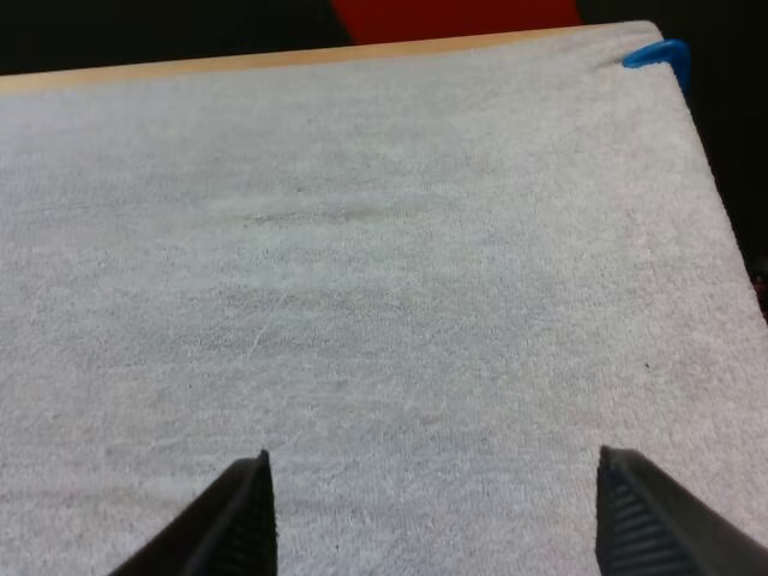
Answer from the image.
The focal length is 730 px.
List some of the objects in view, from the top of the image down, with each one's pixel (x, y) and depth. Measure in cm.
blue plastic clamp: [676, 53], 62.4 cm
gray cloth: [433, 288], 46.2 cm

